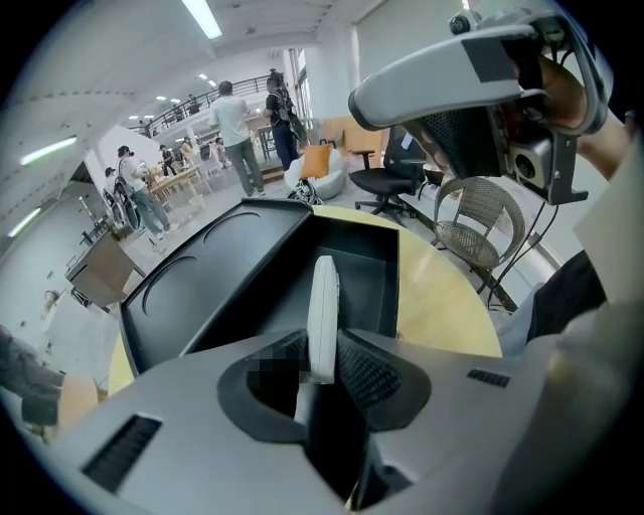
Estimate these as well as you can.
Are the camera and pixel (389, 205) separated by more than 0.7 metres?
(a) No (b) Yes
b
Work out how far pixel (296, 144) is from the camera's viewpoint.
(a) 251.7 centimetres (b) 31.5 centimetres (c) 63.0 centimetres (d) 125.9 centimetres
a
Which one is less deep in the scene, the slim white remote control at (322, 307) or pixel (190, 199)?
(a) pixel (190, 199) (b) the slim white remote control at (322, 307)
b
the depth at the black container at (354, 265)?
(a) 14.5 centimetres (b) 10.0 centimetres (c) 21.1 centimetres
c
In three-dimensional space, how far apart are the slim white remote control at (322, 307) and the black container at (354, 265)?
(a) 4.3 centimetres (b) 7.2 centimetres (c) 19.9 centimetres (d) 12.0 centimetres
d
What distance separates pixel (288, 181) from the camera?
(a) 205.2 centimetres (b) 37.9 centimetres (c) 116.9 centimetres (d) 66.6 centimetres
a
